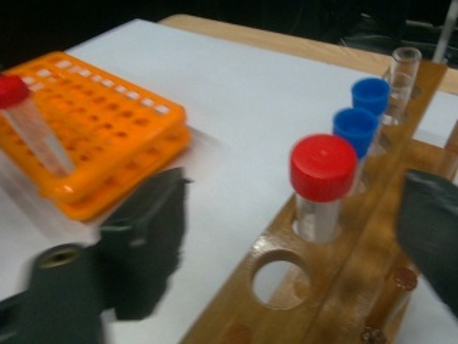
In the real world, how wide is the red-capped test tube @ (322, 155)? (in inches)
Roughly 0.6 in.

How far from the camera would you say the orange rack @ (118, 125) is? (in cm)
Estimated at 26.4 cm.

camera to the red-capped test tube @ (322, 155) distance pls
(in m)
The red-capped test tube @ (322, 155) sits about 0.096 m away.

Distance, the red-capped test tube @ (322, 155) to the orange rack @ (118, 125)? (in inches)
Around 8.7 in, point to point.

